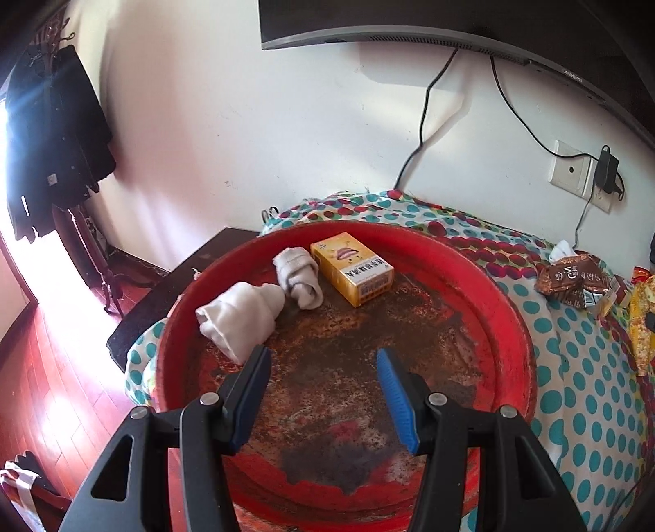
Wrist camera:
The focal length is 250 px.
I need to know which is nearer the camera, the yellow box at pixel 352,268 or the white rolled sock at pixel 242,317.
white rolled sock

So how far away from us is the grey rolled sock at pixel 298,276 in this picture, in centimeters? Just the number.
23.7

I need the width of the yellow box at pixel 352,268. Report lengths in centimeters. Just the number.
5.7

